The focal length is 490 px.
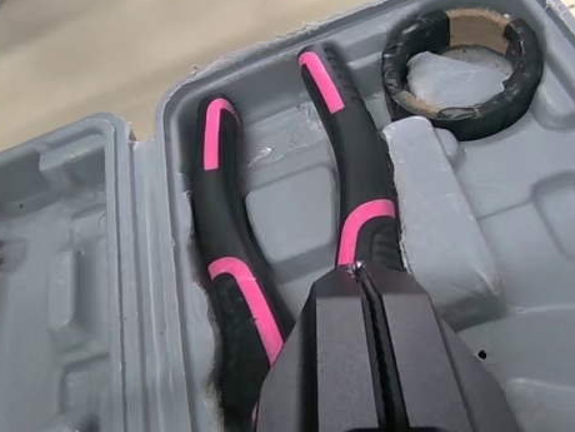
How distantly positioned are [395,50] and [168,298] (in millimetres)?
97

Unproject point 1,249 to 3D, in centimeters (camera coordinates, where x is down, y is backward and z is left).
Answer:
(1.2, -17.2, 9.8)

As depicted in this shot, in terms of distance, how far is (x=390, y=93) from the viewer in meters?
0.142

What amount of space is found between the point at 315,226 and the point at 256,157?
3.5 centimetres

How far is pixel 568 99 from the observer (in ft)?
0.409

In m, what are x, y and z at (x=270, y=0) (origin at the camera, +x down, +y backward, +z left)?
(-0.089, -0.207, 0.007)

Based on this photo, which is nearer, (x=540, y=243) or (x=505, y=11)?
(x=540, y=243)

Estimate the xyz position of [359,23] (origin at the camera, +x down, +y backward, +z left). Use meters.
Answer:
(-0.060, -0.154, -0.023)

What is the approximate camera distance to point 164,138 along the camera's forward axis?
15.3 centimetres

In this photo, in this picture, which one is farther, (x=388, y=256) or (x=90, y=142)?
(x=90, y=142)

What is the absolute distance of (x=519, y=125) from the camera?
0.421 ft

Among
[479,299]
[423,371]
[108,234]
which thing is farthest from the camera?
[108,234]

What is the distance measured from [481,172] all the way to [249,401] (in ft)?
0.265

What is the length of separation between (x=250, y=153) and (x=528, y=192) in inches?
3.26

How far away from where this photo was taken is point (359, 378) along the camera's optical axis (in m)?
0.062

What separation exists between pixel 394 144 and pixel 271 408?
8.6cm

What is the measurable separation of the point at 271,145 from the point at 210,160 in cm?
2.3

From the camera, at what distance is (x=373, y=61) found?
15.5 cm

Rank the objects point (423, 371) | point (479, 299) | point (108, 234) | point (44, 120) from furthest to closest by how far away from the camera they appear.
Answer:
point (44, 120) → point (108, 234) → point (479, 299) → point (423, 371)

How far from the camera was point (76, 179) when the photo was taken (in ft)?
0.554

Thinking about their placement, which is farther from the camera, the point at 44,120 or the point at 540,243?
the point at 44,120

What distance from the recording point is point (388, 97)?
0.470 feet

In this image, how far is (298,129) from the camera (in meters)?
0.158
